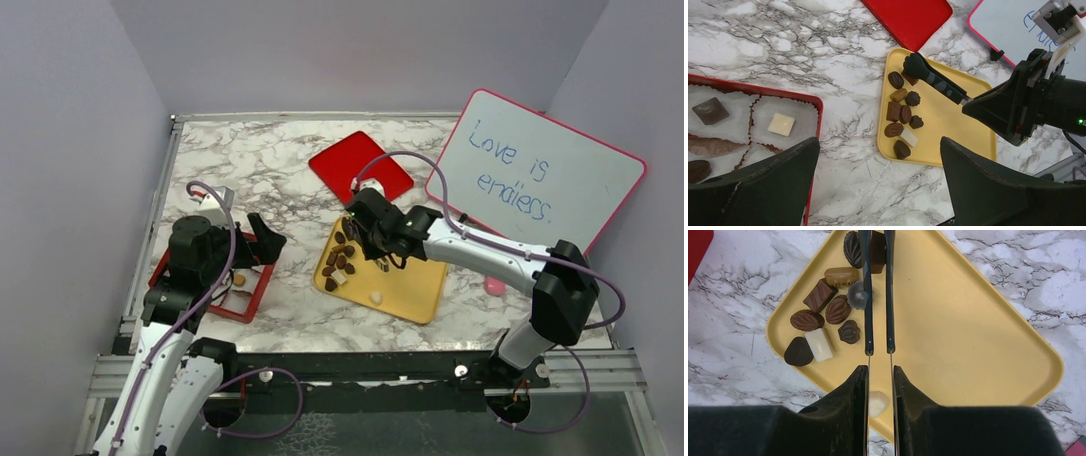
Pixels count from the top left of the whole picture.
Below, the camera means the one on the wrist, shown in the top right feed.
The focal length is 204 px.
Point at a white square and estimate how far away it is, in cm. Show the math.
Location: (781, 124)
Edge pixels: (771, 121), (791, 127)
Size in pixels = sqrt((791 - 771)**2 + (127 - 121)**2) = 21 px
Real size ~ 2.7 cm
Distance from the camera = focal length * real size / size in pixels = 204 * 2.7 / 21 = 26.2 cm
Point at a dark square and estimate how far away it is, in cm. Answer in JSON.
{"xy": [710, 110], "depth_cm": 24.5}
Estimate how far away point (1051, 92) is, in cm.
22.0
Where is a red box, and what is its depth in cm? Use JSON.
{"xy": [814, 101], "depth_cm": 28.7}
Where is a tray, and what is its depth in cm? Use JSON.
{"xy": [950, 122], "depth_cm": 44.5}
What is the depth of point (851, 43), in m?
0.37
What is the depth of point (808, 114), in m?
0.31
